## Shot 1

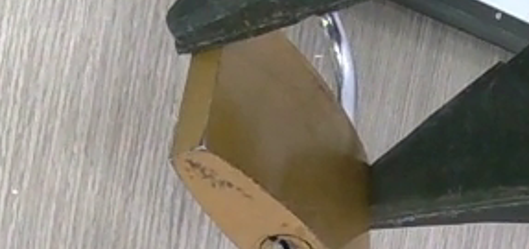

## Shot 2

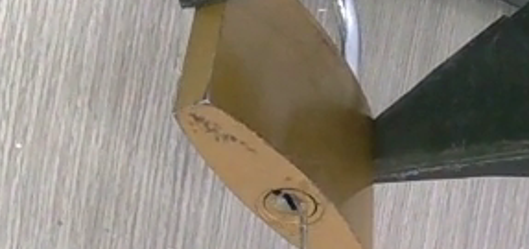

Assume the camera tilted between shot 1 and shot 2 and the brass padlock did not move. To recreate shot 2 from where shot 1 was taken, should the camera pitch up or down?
down

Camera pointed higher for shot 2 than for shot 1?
no

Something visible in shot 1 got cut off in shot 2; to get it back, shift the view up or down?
up

